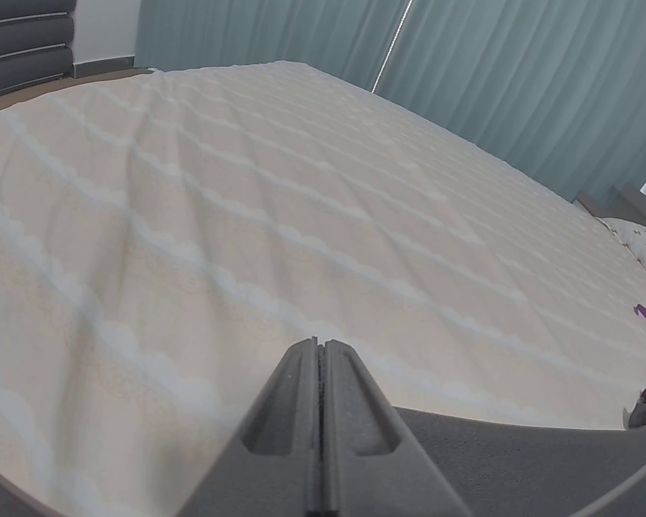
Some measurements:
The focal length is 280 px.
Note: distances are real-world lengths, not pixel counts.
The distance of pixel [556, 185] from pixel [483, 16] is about 98.0 cm.
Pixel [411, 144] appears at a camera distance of 59.0 cm.
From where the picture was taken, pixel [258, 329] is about 18.0 cm away.
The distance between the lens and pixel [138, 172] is 22.7 cm.
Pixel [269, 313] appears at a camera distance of 19.0 cm.
